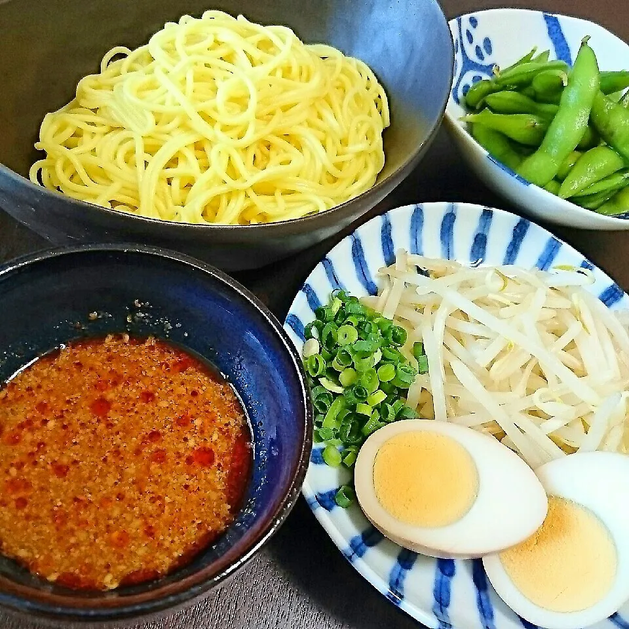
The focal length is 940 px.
Do you know how wide the halved soft-boiled egg at (446, 489) is in centimeters?
=> about 4.0 centimetres
Measure the green soybean pod at (565, 120) for me, longest side. (in centimeters)
=> about 5.4 centimetres
Which is the closer of the two, the green soybean pod at (565, 120) or the halved soft-boiled egg at (446, 489)?
=> the halved soft-boiled egg
wondering how long the halved soft-boiled egg at (446, 489) is
(in centimeters)
=> about 6.0 centimetres
how wide the egg yolk at (564, 559) is in centimeters?
=> about 3.2 centimetres
What's the distance from my viewpoint to the egg yolk at (564, 559) in centimeters?
=> about 28.4 centimetres
